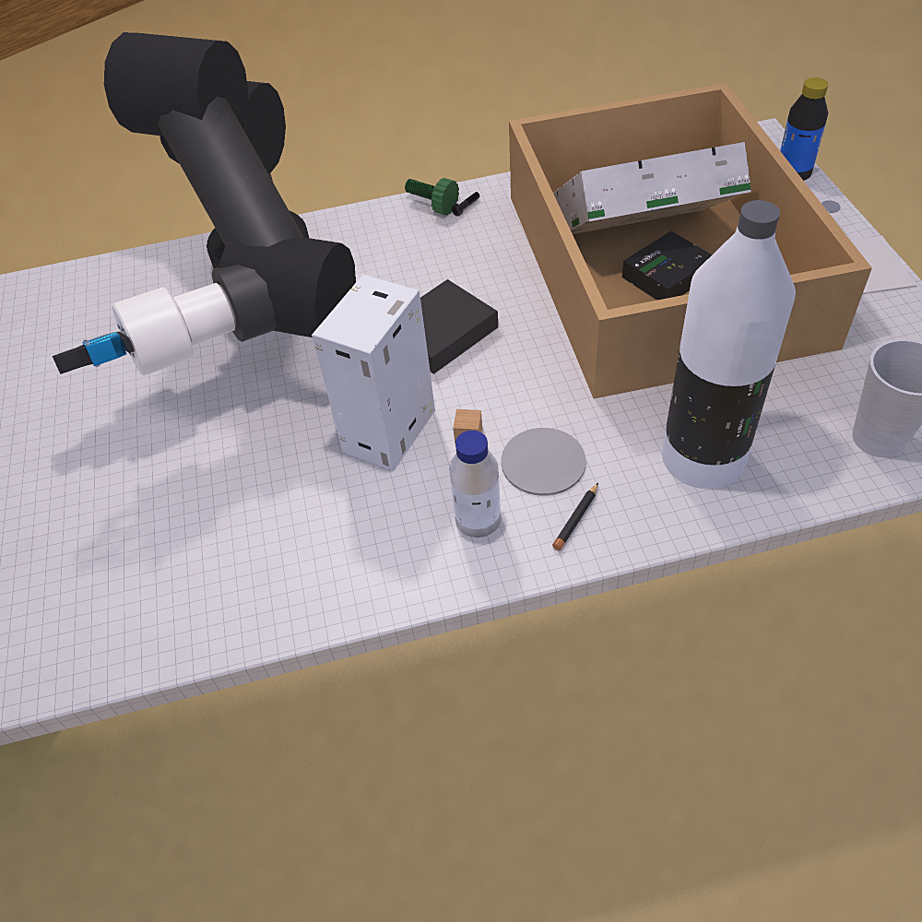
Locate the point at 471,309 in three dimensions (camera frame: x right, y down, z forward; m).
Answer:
(0.013, -0.184, 1.082)

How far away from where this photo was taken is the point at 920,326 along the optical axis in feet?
3.45

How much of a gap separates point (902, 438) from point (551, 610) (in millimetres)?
931

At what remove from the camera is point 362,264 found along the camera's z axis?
119.5cm

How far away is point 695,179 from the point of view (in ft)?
3.42

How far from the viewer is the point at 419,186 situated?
124.4 centimetres

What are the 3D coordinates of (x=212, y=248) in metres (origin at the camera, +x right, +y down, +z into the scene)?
(-0.330, -0.282, 1.181)

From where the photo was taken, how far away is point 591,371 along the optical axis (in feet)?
3.28

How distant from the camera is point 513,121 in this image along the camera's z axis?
117.0cm

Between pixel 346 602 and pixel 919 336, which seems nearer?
pixel 346 602

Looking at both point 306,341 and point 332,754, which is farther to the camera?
point 332,754

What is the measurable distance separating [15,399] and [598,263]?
0.75 metres

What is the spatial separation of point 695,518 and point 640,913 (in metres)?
0.82

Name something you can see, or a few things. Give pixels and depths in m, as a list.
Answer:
- box (665, 266): 1.103 m
- bolt (437, 195): 1.216 m

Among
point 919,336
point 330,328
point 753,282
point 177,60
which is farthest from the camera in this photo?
point 919,336

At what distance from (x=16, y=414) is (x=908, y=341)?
3.263 feet

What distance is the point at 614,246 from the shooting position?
117.8cm

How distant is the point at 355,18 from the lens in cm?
336.7
